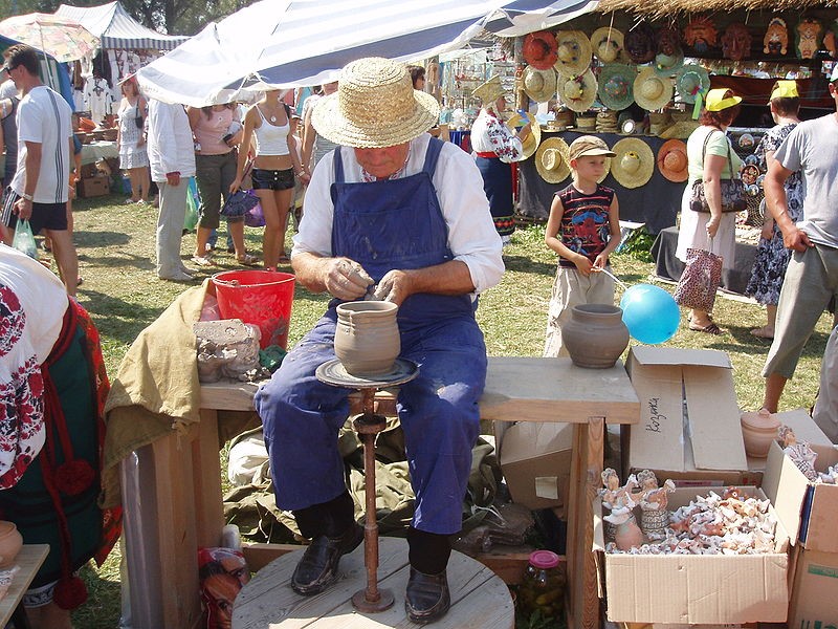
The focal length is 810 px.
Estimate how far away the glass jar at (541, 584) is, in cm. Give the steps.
Endpoints: (541, 549), (541, 619)
Physical size ≈ 25.5 cm
Size in the image = 619 - 549 = 70 px
Depth = focal length × physical size / size in the image = 810 × 25.5 / 70 = 295.1 cm
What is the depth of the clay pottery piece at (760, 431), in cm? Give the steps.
Endpoints: (760, 410), (760, 458)
Physical size ≈ 16.7 cm
Size in the image = 458 - 410 = 48 px
Depth = focal length × physical size / size in the image = 810 × 16.7 / 48 = 281.8 cm
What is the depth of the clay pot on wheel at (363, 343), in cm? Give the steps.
Endpoints: (367, 300), (367, 377)
Physical size ≈ 21.8 cm
Size in the image = 377 - 300 = 77 px
Depth = focal length × physical size / size in the image = 810 × 21.8 / 77 = 229.3 cm
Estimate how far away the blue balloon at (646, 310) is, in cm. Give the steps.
Endpoints: (649, 283), (649, 344)
Physical size ≈ 29.0 cm
Size in the image = 344 - 283 = 61 px
Depth = focal length × physical size / size in the image = 810 × 29.0 / 61 = 385.1 cm
